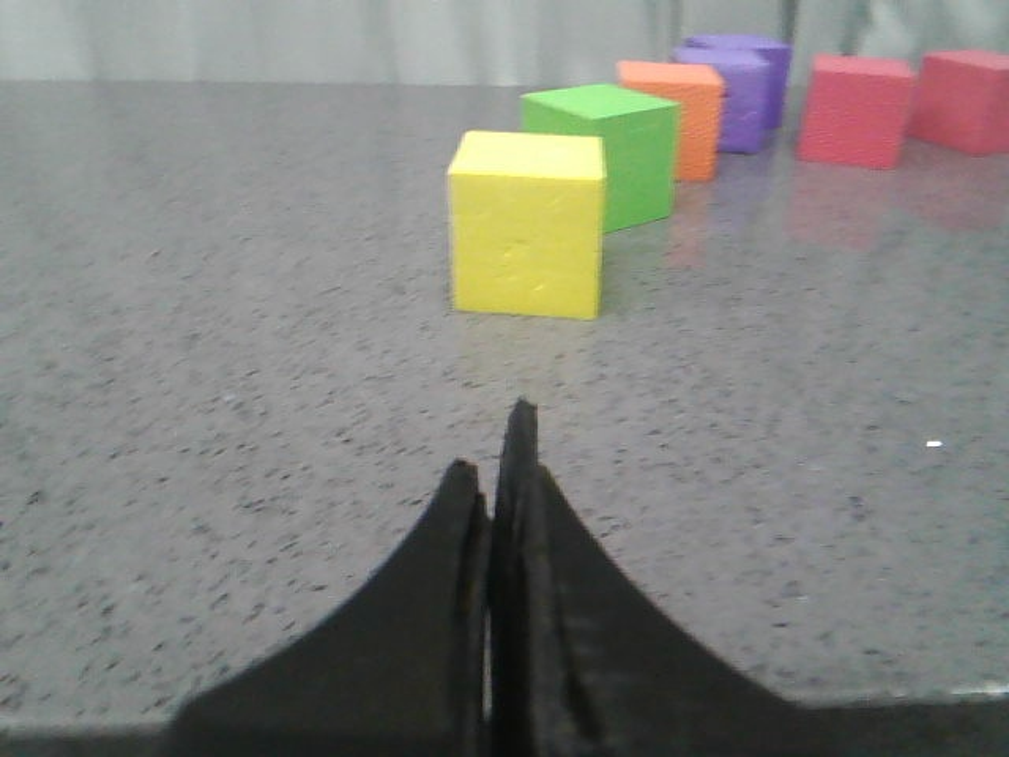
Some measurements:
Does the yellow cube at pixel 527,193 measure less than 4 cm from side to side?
no
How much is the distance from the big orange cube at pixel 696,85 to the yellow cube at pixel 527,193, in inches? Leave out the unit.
8.2
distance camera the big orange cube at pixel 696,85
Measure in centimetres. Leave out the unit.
45.1
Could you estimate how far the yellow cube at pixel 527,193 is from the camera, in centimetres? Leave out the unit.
29.6
